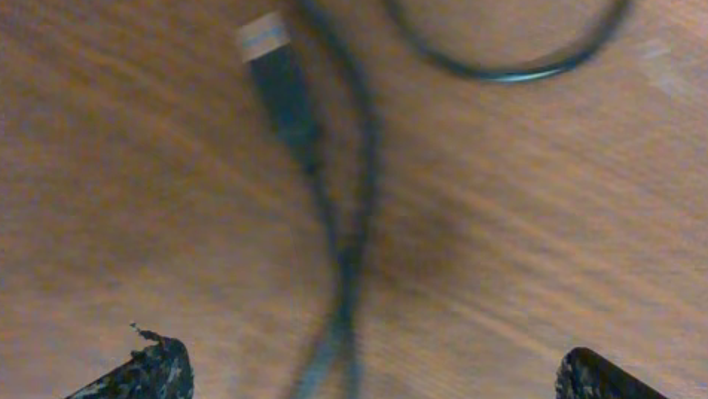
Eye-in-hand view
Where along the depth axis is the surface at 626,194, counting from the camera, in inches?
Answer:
5.2 inches
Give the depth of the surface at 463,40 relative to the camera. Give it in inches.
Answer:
5.7 inches
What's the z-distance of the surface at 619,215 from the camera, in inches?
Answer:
5.2 inches
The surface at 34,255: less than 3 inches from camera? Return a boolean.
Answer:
false
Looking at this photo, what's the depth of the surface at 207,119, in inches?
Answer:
5.8 inches
